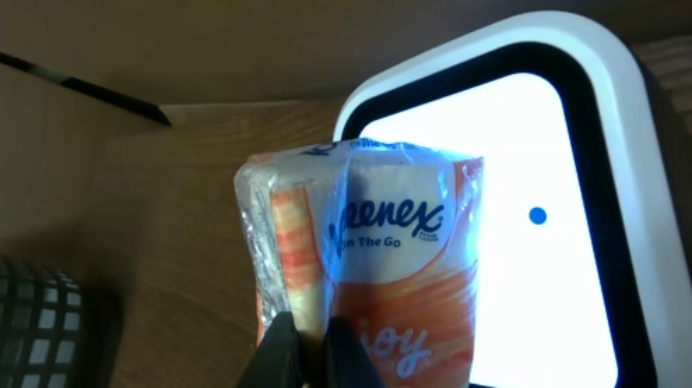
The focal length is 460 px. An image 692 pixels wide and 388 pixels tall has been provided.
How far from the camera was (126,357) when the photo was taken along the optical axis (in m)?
0.443

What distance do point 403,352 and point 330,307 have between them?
22 millimetres

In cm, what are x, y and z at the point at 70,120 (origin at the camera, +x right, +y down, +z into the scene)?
(-48.9, -13.0, 76.8)

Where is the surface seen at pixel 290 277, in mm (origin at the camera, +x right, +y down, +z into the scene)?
(-10, 15, 83)

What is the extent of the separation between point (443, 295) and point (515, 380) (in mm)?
31

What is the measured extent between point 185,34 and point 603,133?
10.56 inches

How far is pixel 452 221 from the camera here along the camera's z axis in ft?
0.311

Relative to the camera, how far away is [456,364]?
10.4cm

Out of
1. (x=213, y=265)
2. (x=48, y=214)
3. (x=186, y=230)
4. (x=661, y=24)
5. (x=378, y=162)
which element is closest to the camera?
(x=378, y=162)

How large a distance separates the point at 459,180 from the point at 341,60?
189 mm

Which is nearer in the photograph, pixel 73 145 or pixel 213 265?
pixel 213 265

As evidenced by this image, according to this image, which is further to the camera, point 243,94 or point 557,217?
point 243,94

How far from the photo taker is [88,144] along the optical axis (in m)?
0.787

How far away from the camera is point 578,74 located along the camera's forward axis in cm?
9.6

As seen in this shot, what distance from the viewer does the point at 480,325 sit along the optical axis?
0.115 metres

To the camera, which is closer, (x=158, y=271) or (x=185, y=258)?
(x=185, y=258)

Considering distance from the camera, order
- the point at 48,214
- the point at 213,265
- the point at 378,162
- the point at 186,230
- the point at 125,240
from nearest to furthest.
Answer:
the point at 378,162 → the point at 213,265 → the point at 186,230 → the point at 125,240 → the point at 48,214

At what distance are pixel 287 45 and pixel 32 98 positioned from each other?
0.687m

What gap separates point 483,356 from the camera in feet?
0.376

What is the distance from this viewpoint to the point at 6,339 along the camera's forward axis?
0.408 metres

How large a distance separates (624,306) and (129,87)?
0.541 metres

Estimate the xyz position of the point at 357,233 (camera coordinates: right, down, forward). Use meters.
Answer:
(0.002, 0.008, 0.090)

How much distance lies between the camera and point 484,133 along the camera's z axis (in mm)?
112
